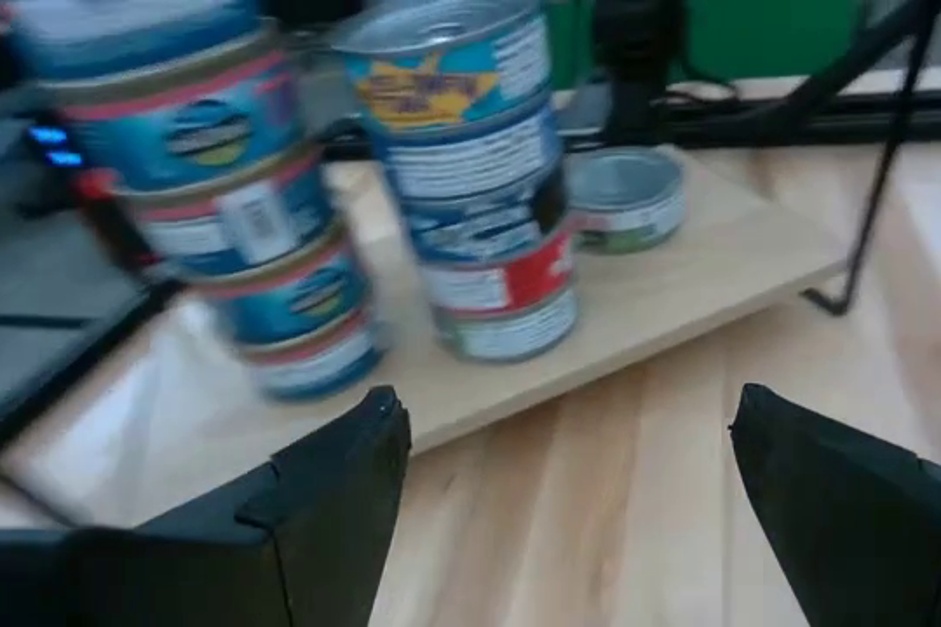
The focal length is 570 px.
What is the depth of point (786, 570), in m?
0.088
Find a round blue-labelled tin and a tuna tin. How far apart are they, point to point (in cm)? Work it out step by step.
Round blue-labelled tin: at (300, 293), depth ≈ 24.6 cm
Tuna tin: at (626, 180), depth ≈ 35.8 cm
Difference in the image plane ≈ 18.1 cm
Depth difference = 35.8 − 24.6 = 11.2 cm
Total distance = √(difference in the image plane² + depth difference²) = √(18.1² + 11.2²) = 21.3 cm
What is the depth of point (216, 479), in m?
0.265
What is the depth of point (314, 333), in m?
0.261
